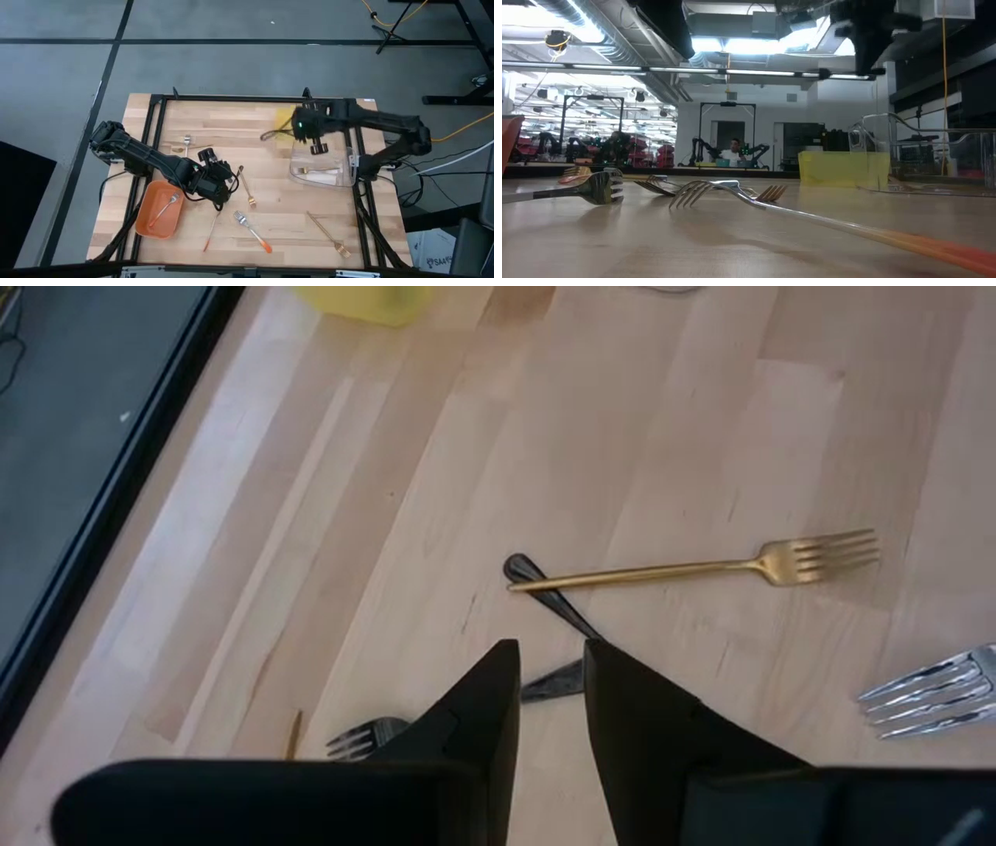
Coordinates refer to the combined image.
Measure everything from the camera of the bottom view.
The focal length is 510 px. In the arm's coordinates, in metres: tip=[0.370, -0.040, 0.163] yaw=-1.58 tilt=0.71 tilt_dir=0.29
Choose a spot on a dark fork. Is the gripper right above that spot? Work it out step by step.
Dark fork: at (548, 602)
Going straight down, the gripper lands at: (603, 707)
Offset right in the picture ≈ -0.028 m
Offset up in the picture ≈ 0.060 m
Picture right, in the arm's axes = (cos(yaw), sin(yaw)) = (cos(-1.58), sin(-1.58)) = (-0.009, -1.000)
Picture up, in the arm's axes = (-sin(yaw), cos(yaw)) = (1.000, -0.009)
Move = offset right × picture right + offset up × picture up = -0.028 × (-0.009, -1.000) + 0.060 × (1.000, -0.009) = (0.060, 0.027) m
Goal = tip + move = (0.370, -0.040) + (0.060, 0.027) = (0.430, -0.013) m
Length of the move = √(0.060² + 0.027²) = 0.066 m
Lined up (within 0.02 m)? 0.066 ≥ 0.02, so no
